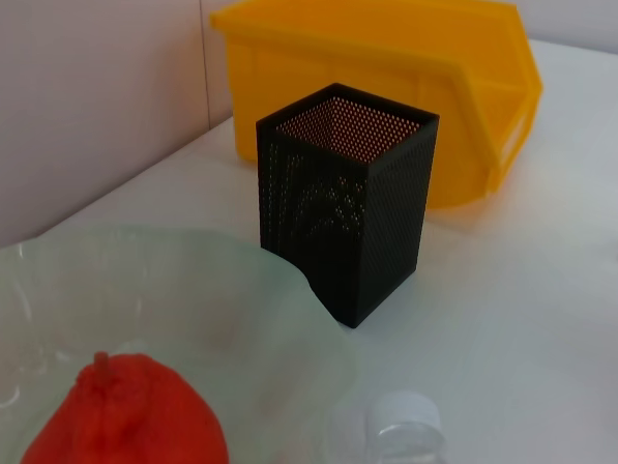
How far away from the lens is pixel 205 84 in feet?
1.792

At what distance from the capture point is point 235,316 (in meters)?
0.342

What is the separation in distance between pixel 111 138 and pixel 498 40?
301 millimetres

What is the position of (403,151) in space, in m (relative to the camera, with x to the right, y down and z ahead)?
(0.048, -0.041, 0.319)

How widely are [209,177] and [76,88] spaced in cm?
11.7

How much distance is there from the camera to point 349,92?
14.49 inches

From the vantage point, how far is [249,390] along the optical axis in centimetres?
32.0

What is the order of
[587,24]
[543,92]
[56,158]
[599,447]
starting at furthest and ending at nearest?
[587,24], [543,92], [56,158], [599,447]

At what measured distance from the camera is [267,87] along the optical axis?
0.456 m

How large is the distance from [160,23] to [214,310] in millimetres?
245

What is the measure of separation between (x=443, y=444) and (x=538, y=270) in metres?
0.157

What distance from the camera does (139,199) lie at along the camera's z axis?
46.6 centimetres

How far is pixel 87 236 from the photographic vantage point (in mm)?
332

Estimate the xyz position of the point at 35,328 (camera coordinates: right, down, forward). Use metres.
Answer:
(-0.139, 0.049, 0.325)

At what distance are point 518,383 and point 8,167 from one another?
32.7 centimetres

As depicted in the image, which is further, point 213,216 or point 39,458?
point 213,216

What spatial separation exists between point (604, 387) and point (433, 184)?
6.72 inches

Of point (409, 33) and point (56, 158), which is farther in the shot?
point (409, 33)

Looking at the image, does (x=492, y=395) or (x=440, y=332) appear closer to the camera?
(x=492, y=395)

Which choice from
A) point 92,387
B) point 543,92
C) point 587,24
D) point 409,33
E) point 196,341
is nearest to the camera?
point 92,387

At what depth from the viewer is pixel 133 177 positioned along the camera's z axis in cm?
50.2

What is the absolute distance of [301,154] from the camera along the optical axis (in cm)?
31.8

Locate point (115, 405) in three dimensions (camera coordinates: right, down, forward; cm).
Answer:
(-7.0, 6.2, 22.9)
